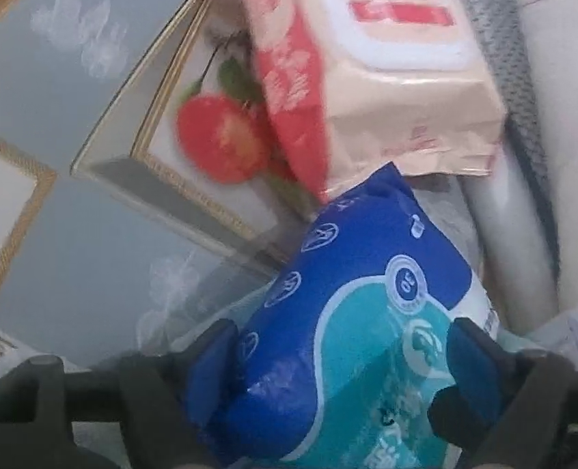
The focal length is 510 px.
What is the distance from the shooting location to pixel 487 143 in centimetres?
25.2

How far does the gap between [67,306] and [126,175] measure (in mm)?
61

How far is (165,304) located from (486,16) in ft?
0.881

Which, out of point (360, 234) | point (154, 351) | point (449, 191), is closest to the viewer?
point (360, 234)

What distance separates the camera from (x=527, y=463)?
0.061 meters

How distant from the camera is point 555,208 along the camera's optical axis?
0.265 meters

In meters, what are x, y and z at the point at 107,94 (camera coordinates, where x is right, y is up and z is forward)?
(-0.084, 0.063, 0.217)

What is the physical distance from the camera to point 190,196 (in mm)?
220

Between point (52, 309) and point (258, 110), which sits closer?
point (52, 309)

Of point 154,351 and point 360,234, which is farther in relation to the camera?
point 154,351

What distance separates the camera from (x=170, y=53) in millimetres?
235

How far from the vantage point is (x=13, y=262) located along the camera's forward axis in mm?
183

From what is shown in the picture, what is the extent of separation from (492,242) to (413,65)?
0.122m

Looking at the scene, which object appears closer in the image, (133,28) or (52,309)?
(52,309)

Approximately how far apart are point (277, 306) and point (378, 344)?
0.109ft

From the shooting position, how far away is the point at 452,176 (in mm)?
282

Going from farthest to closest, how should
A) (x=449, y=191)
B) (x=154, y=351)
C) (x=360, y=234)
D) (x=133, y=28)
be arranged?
(x=449, y=191)
(x=133, y=28)
(x=154, y=351)
(x=360, y=234)

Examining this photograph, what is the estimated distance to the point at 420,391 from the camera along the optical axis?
153 mm

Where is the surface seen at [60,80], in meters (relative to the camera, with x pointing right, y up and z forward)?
(-0.106, 0.068, 0.210)

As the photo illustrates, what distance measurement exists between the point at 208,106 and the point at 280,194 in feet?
0.179

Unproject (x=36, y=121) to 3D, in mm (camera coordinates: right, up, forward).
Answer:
(-112, 47, 201)

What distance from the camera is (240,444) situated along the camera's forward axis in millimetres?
140

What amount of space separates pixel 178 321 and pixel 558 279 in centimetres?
20.6
